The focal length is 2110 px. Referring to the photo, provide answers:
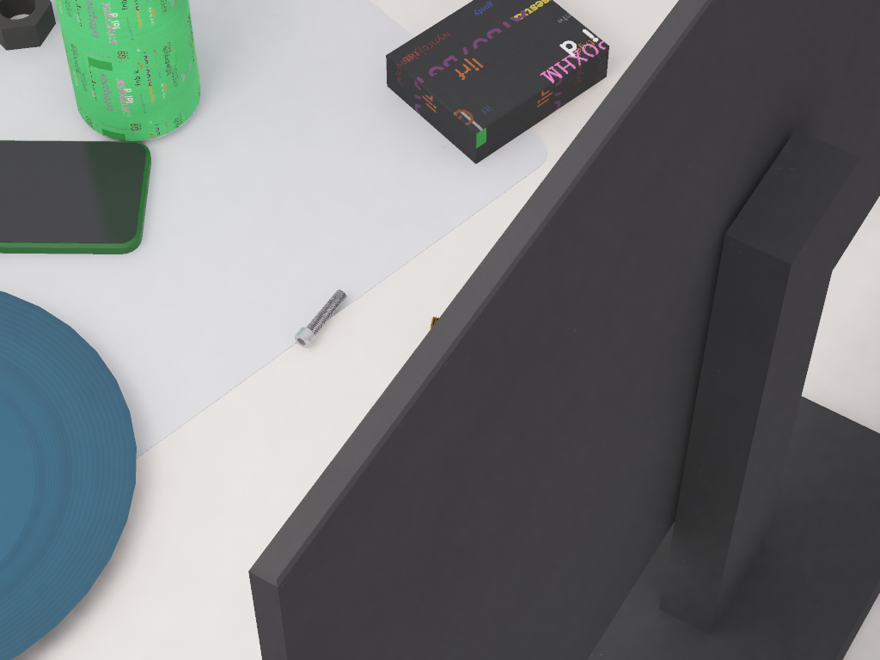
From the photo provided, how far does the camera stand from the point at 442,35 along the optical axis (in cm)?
111.8

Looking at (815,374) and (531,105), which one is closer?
(815,374)

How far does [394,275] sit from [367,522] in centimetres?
55.2

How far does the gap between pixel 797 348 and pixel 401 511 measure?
0.31m

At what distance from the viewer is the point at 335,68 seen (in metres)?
1.14

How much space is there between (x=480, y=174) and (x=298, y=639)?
614mm

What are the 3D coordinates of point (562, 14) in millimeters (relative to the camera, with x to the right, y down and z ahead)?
(65, -169, 1127)

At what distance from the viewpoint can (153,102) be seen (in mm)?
1083

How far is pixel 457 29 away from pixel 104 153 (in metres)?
0.20

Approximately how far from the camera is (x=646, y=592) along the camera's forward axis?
0.94 m

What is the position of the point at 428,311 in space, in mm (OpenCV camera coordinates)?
(-6, -9, 1045)

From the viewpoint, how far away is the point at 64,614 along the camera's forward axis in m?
0.93

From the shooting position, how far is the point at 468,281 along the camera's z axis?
52.3 centimetres

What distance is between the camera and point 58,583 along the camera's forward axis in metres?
0.94

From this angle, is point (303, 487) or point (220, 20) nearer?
point (303, 487)

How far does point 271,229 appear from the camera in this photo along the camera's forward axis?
42.32 inches

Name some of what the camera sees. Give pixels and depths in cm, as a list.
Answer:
- box (496, 70): 110.3 cm
